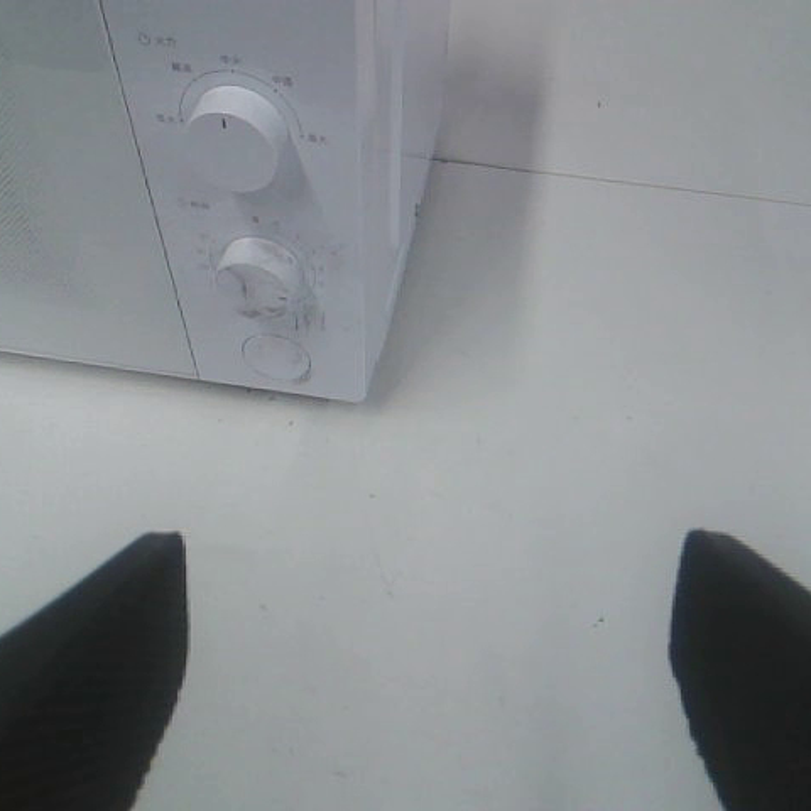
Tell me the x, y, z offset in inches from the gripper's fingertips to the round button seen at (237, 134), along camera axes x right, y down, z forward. -2.8, -4.7, 7.5
